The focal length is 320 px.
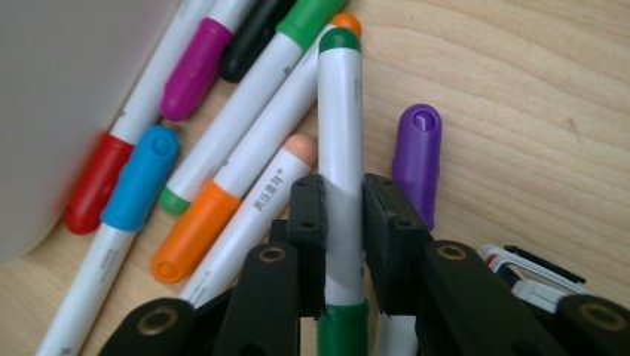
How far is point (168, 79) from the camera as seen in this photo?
0.463ft

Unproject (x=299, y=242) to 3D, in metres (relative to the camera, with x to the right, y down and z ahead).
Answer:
(-0.003, 0.015, 0.073)

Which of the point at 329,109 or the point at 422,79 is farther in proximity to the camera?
the point at 422,79

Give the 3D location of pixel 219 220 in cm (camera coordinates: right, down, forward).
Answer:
(-3.8, 1.7, 12.9)

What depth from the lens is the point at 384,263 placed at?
0.252ft

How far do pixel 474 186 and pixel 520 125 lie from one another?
0.030 m

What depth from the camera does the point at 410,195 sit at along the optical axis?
0.116 metres

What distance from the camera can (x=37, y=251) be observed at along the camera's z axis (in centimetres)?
15.6

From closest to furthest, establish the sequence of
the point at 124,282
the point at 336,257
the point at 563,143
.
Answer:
1. the point at 336,257
2. the point at 563,143
3. the point at 124,282

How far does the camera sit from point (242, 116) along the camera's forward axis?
0.133 metres

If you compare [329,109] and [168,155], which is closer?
[329,109]

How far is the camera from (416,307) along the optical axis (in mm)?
76

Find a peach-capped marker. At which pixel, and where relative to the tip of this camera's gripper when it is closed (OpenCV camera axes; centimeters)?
(260, 215), offset (-3.0, 0.8, 1.3)

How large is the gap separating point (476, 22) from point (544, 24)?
2.6 cm

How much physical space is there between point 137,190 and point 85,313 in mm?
57

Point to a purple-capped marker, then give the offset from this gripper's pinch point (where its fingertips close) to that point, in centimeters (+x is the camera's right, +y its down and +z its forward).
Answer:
(416, 157), offset (2.8, -1.4, 0.5)

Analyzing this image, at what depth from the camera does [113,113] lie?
14.3 cm

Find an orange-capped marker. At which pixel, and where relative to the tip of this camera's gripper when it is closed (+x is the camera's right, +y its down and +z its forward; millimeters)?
(193, 232), offset (-57, 15, 15)

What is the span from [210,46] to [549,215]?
0.495 ft

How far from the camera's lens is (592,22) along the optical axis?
0.413 feet

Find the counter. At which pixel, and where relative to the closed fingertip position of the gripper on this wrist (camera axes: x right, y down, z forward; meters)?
(537, 97), offset (0.079, -0.038, 0.013)
